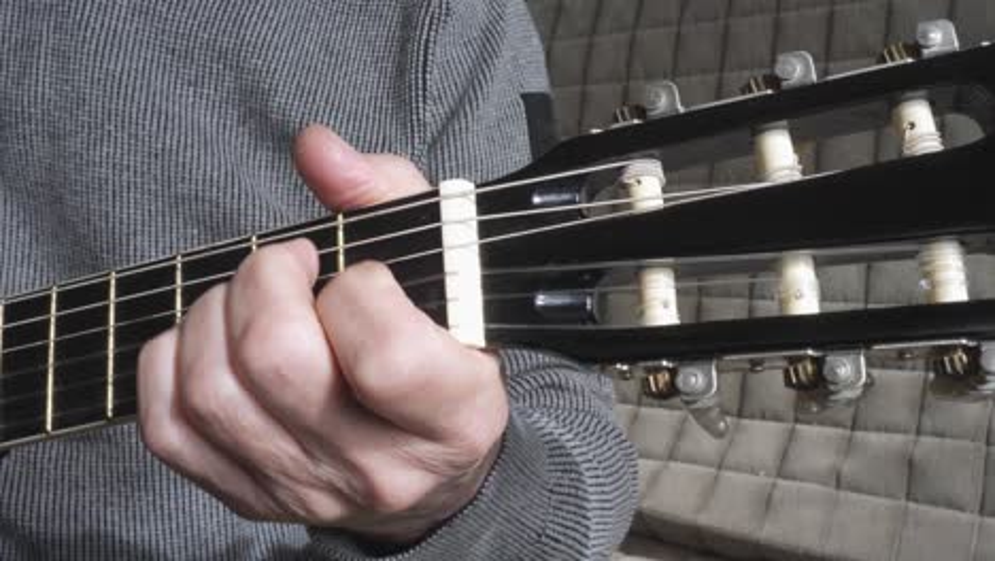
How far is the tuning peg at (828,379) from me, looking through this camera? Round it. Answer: Roughly 50 cm from the viewpoint.
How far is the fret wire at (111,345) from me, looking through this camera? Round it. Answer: Roughly 62 cm from the viewpoint.
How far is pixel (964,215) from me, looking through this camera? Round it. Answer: Roughly 49 cm from the viewpoint.
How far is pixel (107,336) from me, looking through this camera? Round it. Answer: Roughly 63 cm from the viewpoint.
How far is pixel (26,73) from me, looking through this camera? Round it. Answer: Roughly 78 cm from the viewpoint.
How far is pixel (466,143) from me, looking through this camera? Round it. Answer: Roughly 75 cm from the viewpoint.
